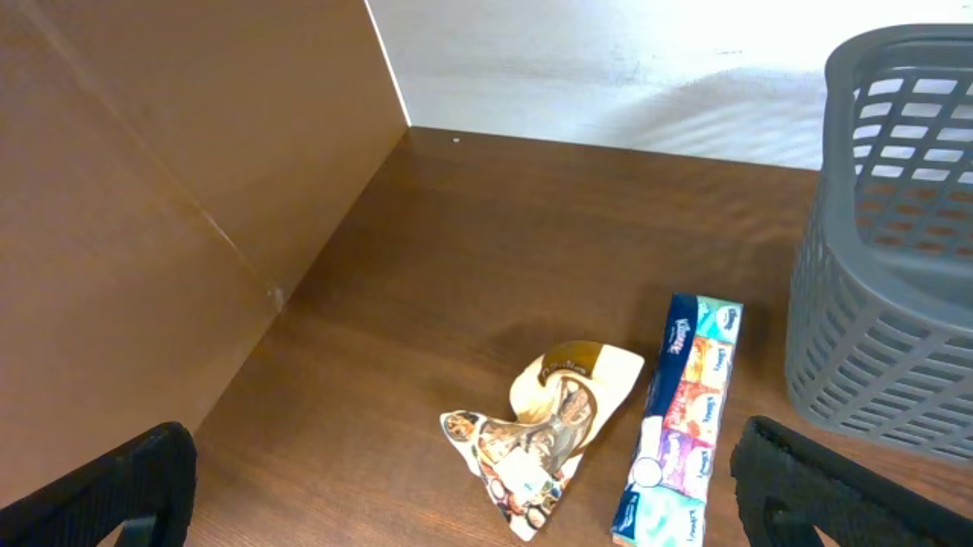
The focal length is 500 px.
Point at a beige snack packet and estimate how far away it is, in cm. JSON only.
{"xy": [522, 455], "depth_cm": 49.2}
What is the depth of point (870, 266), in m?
0.301
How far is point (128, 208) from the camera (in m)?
0.496
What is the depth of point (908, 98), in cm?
43.7
